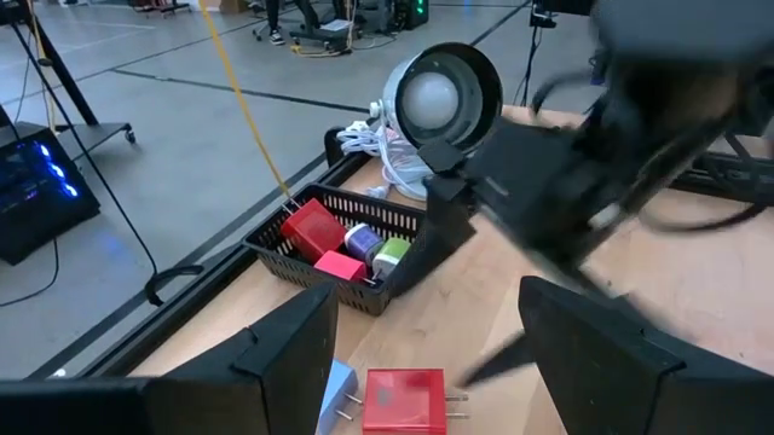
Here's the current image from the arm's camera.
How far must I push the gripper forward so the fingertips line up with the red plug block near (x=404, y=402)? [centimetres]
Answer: Estimated 10.8 cm.
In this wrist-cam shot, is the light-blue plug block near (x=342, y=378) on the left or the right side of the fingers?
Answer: Going by the photo, left.
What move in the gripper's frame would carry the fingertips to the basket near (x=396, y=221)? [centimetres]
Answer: In gripper coordinates, the offset from the fingertips to the basket near (x=396, y=221) is 0.5 cm left, 8.2 cm down and 28.1 cm forward.
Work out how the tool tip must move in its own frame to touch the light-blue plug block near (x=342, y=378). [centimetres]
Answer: Go 4.5 cm left, 14.6 cm down and 12.8 cm forward.
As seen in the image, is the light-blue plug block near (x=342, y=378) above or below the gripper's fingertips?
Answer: The light-blue plug block near (x=342, y=378) appears below the gripper's fingertips in the image.
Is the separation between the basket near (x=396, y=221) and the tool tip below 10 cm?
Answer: no
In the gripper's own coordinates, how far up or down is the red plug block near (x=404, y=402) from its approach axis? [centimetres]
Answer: For the arm to point straight at the red plug block near (x=404, y=402), its up/down shift in the gripper frame is 14.8 cm down.
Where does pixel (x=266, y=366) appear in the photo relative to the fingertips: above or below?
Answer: In the photo, pixel (x=266, y=366) is below the fingertips.
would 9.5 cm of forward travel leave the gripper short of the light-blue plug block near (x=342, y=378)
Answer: yes
